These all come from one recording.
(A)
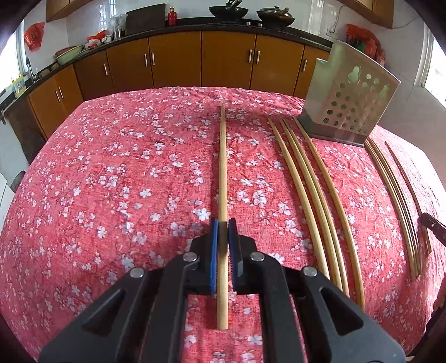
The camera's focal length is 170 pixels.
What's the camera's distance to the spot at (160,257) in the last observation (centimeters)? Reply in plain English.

11 centimeters, roughly.

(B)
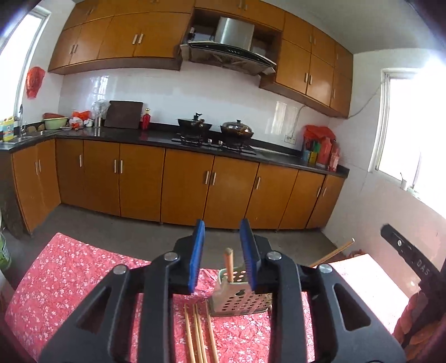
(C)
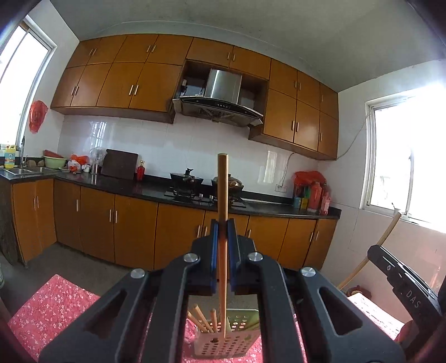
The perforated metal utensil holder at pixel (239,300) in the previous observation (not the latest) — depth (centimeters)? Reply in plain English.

Its depth is about 26 centimeters.

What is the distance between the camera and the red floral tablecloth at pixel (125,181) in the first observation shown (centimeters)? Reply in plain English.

About 15 centimeters from the camera.

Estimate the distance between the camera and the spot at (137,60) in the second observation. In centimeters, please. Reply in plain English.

Somewhere near 113 centimeters.

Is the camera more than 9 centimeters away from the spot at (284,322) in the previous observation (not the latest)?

no

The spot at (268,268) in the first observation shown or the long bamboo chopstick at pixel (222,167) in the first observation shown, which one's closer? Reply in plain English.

The spot at (268,268) in the first observation shown is closer to the camera.

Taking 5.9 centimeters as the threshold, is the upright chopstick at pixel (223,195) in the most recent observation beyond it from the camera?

yes

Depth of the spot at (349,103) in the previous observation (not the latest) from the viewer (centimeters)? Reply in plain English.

I'd estimate 152 centimeters.

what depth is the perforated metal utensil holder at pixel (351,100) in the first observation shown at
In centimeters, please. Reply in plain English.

Around 16 centimeters.

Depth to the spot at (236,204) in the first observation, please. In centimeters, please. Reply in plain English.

It's 14 centimeters away.

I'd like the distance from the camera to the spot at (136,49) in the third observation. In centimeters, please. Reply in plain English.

Close to 125 centimeters.

